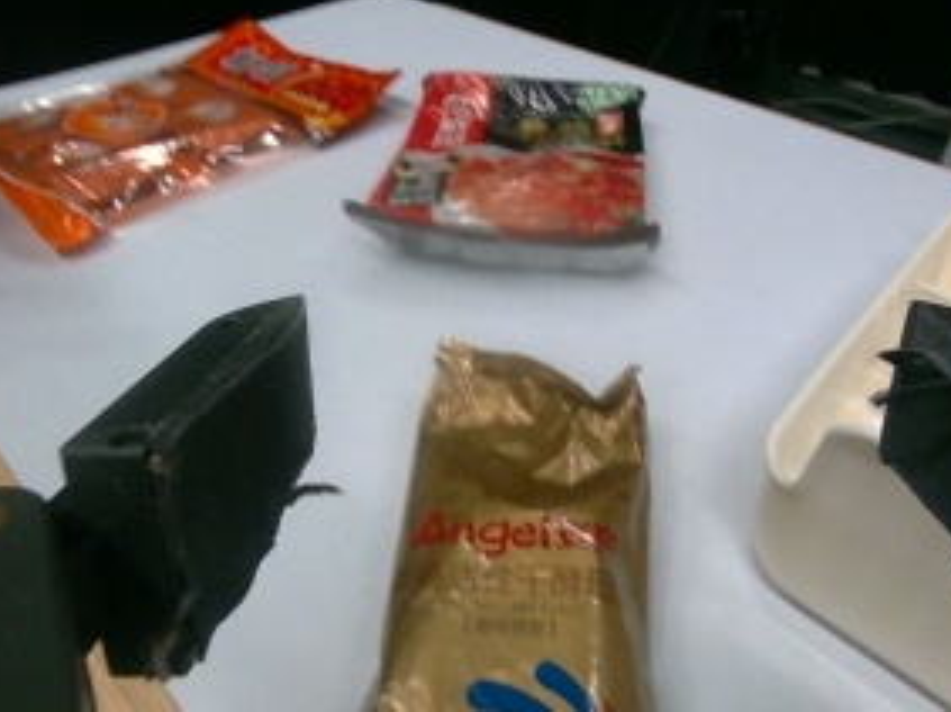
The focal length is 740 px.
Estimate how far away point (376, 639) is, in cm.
22.5
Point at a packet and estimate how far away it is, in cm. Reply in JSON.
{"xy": [517, 585], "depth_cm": 20.4}
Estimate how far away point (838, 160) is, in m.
0.481
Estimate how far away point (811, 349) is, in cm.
33.5
